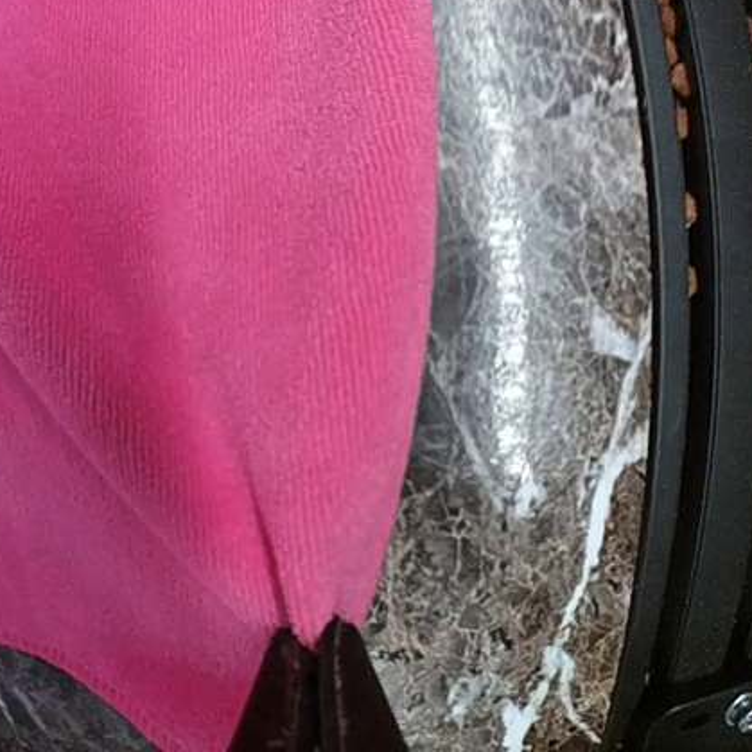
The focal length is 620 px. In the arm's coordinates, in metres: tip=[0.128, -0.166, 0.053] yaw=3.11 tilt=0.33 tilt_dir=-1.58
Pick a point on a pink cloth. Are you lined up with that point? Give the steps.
Pink cloth: pixel (88, 149)
Spot straight below the gripper: (316, 540)
Error right in the image: about -0.045 m
Error up in the image: about 0.087 m
Image right, in the arm's axes = (cos(yaw), sin(yaw)) = (cos(3.11), sin(3.11)) = (-1.000, 0.032)
Image up, in the arm's axes = (-sin(yaw), cos(yaw)) = (-0.032, -1.000)
Move = error right * image right + error up * image up = -0.045 * (-1.000, 0.032) + 0.087 * (-0.032, -1.000) = (0.042, -0.088) m
New position = tip + move = (0.128, -0.166) + (0.042, -0.088) = (0.170, -0.254) m
Distance to move = sqrt(0.042^2 + (-0.088)^2) = 0.098 m
Lined up (within 0.02 m)? 0.098 >= 0.02, so no
